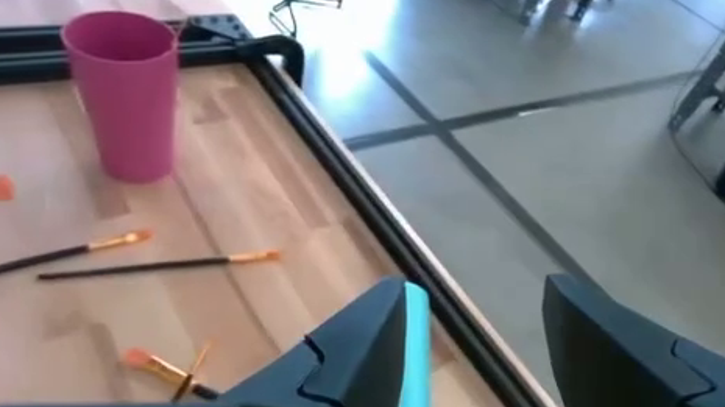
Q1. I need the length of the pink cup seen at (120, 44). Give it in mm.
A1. It's about 139 millimeters long.

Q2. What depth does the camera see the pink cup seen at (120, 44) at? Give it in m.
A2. I'd say 0.417 meters.

